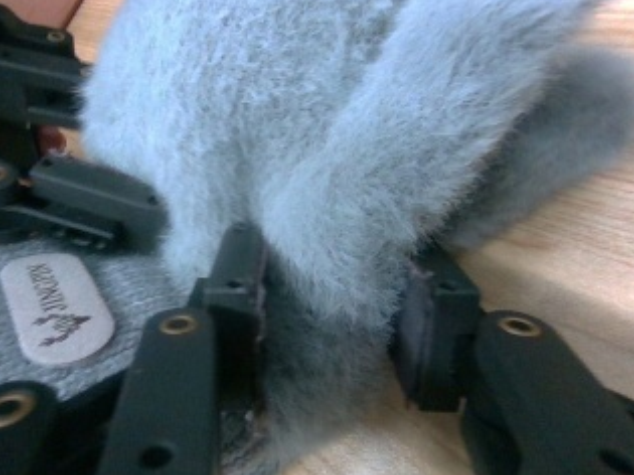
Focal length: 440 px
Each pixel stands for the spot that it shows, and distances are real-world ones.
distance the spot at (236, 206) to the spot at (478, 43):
2.6 inches
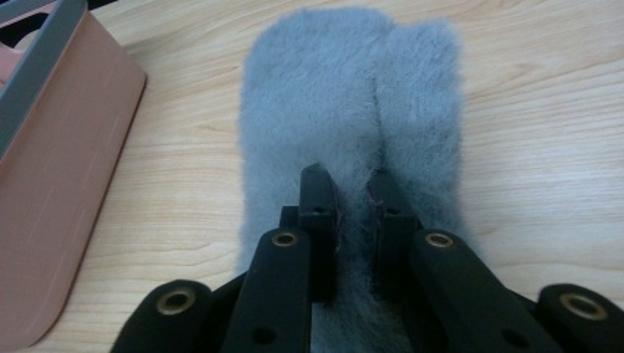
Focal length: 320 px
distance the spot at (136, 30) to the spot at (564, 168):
16.5 inches
